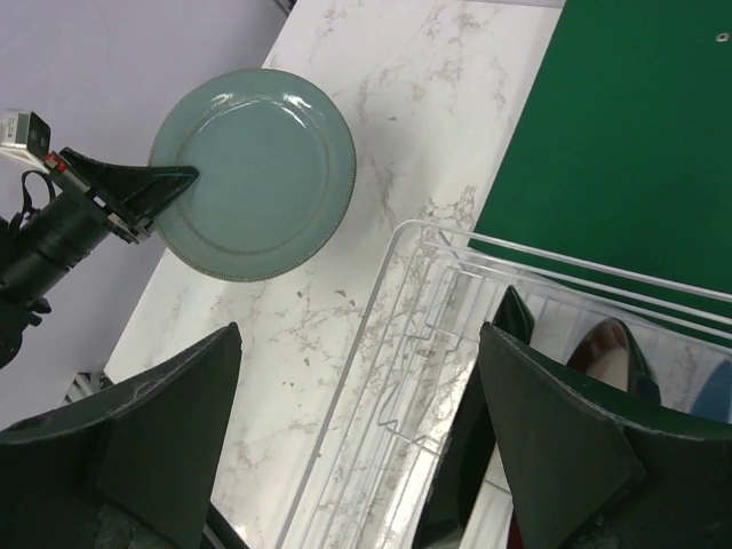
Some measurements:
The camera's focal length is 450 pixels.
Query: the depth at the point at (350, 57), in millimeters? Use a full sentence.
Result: From the viewpoint of this photo, the point at (350, 57) is 624 millimeters away.
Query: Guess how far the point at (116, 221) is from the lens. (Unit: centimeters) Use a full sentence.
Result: The point at (116, 221) appears at a camera distance of 41.9 centimeters.
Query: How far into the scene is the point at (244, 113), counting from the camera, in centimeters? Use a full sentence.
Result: The depth of the point at (244, 113) is 46.2 centimeters.
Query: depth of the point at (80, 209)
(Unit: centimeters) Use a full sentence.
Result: Seen from the camera, the point at (80, 209) lies at a depth of 41.4 centimeters.
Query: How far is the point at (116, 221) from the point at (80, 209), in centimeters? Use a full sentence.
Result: The point at (80, 209) lies at a distance from the point at (116, 221) of about 3.3 centimeters.
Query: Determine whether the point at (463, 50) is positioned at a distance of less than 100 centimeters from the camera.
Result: Yes.
